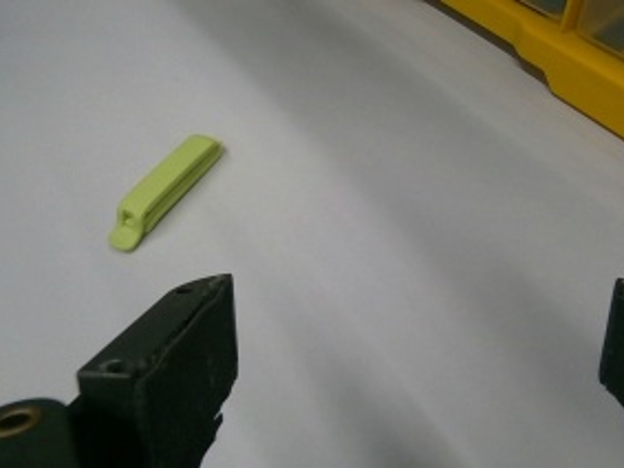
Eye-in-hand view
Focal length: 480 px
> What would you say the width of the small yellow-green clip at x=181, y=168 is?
Around 1.4 cm.
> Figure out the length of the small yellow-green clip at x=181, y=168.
Around 6.4 cm.
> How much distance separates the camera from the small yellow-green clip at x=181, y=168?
Around 21.1 cm.
